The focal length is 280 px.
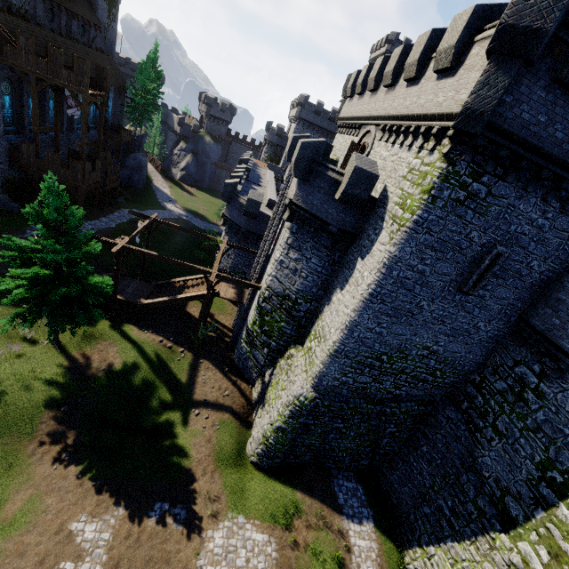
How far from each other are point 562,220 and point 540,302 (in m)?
3.86

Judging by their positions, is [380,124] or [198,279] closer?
[380,124]

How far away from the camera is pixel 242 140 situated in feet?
225

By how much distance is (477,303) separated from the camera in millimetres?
13484

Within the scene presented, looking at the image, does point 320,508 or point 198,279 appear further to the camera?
point 198,279

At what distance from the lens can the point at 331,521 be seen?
15.2m

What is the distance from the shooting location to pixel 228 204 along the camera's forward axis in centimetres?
2808

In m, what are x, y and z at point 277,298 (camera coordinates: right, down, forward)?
(-0.45, 0.92, 19.05)

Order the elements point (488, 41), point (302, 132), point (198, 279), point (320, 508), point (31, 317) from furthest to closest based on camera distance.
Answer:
point (302, 132) > point (198, 279) > point (320, 508) > point (31, 317) > point (488, 41)

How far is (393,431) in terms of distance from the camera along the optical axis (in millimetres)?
16969

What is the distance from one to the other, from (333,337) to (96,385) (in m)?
14.5

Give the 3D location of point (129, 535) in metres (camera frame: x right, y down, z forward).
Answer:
(-6.90, 11.17, 12.66)

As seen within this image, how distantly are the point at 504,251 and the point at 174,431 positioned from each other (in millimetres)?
19566

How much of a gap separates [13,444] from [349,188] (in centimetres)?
2056

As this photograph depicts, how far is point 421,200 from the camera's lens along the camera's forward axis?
36.8 ft

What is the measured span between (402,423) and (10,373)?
74.1 ft

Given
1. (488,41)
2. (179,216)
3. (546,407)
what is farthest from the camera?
(179,216)

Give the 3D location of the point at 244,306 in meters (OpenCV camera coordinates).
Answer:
(-3.23, 1.74, 22.70)

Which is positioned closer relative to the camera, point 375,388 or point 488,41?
point 488,41

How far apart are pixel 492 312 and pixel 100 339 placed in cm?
2379

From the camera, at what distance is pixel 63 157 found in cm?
3338

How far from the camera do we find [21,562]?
1107cm

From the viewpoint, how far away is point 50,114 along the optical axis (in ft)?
100
